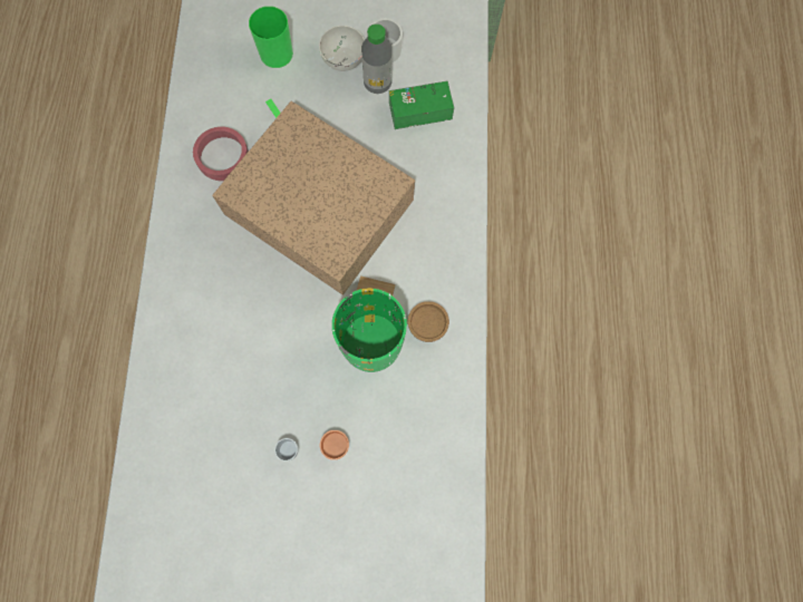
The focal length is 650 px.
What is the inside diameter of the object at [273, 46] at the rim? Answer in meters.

~0.07 m

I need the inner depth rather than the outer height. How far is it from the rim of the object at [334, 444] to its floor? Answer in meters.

~0.02 m

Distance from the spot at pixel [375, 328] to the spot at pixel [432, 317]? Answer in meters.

~0.10 m

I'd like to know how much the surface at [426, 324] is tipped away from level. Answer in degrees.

~0°

